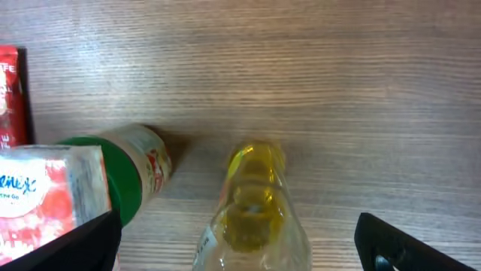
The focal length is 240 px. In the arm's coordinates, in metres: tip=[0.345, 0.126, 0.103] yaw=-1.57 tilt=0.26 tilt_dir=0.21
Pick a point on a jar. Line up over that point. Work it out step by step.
Jar: pixel (137, 162)
Where the gripper would land: (246, 155)
Error right in the image ≈ -0.069 m
Error up in the image ≈ 0.006 m (measured parallel to the ground, though from here the point appears below the landing spot)
Image right, in the arm's axes = (cos(yaw), sin(yaw)) = (cos(-1.57), sin(-1.57)) = (0.001, -1.000)
Image up, in the arm's axes = (-sin(yaw), cos(yaw)) = (1.000, 0.001)
Move = error right × image right + error up × image up = -0.069 × (0.001, -1.000) + 0.006 × (1.000, 0.001) = (0.006, 0.069) m
Target = tip + move = (0.345, 0.126) + (0.006, 0.069) = (0.351, 0.195) m
Length of the move = √(0.006² + 0.069²) = 0.069 m
Lined up to begin with (within 0.02 m)? 0.069 ≥ 0.02, so no
